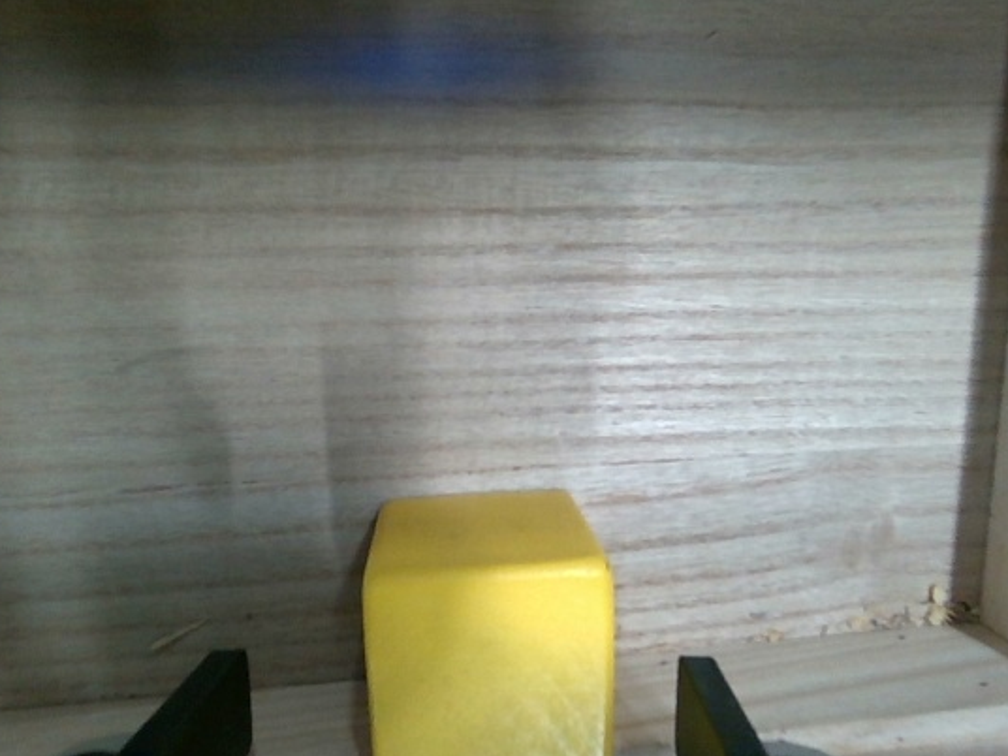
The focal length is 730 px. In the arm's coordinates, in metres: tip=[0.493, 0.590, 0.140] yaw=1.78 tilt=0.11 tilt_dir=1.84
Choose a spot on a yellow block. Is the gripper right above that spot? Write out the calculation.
Yellow block: at (488, 634)
Where the gripper would land: (470, 674)
Offset right in the image ≈ 0.003 m
Offset up in the image ≈ 0.018 m
Image right, in the arm's axes = (cos(yaw), sin(yaw)) = (cos(1.78), sin(1.78)) = (-0.208, 0.978)
Image up, in the arm's axes = (-sin(yaw), cos(yaw)) = (-0.978, -0.208)
Move = offset right · image right + offset up · image up = 0.003 · (-0.208, 0.978) + 0.018 · (-0.978, -0.208) = (-0.018, -0.001) m
Goal = tip + move = (0.493, 0.590) + (-0.018, -0.001) = (0.475, 0.589) m
Length of the move = √((-0.018)² + (-0.001)²) = 0.018 m
Lined up (within 0.02 m)? 0.018 < 0.02, so yes
